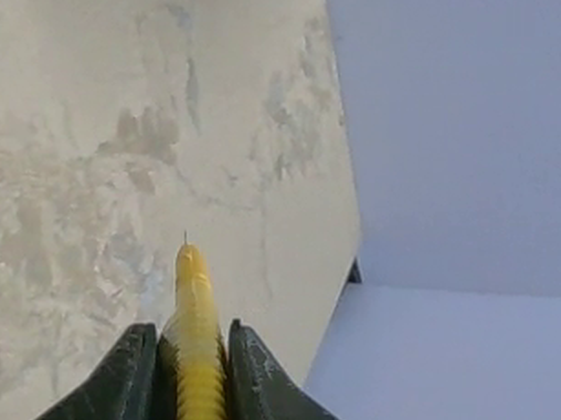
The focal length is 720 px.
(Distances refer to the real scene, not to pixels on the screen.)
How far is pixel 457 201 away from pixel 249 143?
11.23 inches

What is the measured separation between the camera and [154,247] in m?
0.37

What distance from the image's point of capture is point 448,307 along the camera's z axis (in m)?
0.73

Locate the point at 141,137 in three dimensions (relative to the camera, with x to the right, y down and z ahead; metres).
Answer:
(-0.070, -0.036, 0.358)

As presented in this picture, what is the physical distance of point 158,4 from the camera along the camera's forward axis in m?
0.37

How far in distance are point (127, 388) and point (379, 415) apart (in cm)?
55.5

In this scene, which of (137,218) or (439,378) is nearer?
(137,218)

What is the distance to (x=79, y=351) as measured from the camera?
311 mm

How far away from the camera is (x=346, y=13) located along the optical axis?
0.63m

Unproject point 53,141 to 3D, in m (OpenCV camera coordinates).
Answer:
(-0.095, -0.029, 0.294)

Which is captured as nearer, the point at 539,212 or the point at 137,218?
the point at 137,218

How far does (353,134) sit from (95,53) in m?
0.40

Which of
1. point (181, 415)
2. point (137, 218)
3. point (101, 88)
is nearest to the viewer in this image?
point (181, 415)

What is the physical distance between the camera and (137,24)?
0.35m

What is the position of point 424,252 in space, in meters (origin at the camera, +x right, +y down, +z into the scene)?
(0.143, 0.044, 0.742)

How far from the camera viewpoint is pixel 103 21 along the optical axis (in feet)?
1.07

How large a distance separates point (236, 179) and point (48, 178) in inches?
7.36

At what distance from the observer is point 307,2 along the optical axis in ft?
1.92

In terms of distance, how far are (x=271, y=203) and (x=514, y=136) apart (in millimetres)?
245

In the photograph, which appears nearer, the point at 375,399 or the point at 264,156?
the point at 264,156

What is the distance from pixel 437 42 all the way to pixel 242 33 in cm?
21.8

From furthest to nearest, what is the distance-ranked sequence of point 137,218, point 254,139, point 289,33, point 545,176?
1. point 545,176
2. point 289,33
3. point 254,139
4. point 137,218

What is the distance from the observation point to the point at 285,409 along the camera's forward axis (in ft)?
0.31
